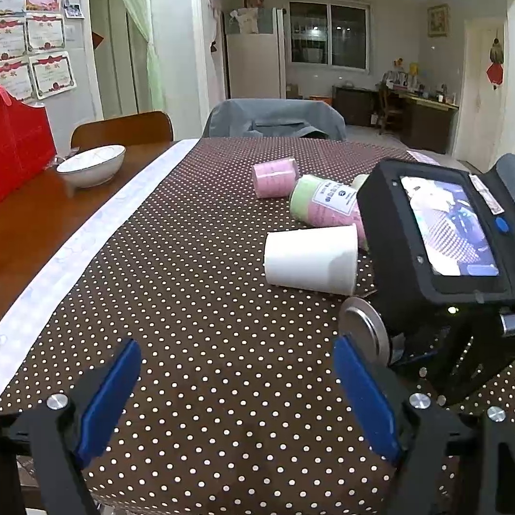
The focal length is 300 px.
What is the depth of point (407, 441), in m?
0.058
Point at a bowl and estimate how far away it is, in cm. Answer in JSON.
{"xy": [93, 167], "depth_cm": 53.5}
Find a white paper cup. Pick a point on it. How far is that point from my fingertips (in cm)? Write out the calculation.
Where the fingertips would meet: pixel (235, 340), depth ≈ 13.1 cm
White paper cup: pixel (318, 260), depth ≈ 25.7 cm
Ahead = object depth - fingertip depth = 25.7 - 13.1 = 12.6 cm
Right of the fingertips ≈ 7.4 cm
Down from the fingertips ≈ -3.7 cm
Straight-line distance = sqrt(ahead^2 + right^2 + down^2) = sqrt(12.6^2 + 7.4^2 + (-3.7)^2) = 15.1 cm
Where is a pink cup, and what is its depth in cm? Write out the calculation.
Position in the image: (275, 178)
Edges: (253, 183), (298, 175)
Size in pixels = sqrt((298 - 253)^2 + (183 - 175)^2) = 46 px
True size ≈ 7.0 cm
Depth = focal length * true size / size in pixels = 300 * 7.0 / 46 = 45.7 cm
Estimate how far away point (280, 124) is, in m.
0.951
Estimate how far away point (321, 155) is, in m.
0.636
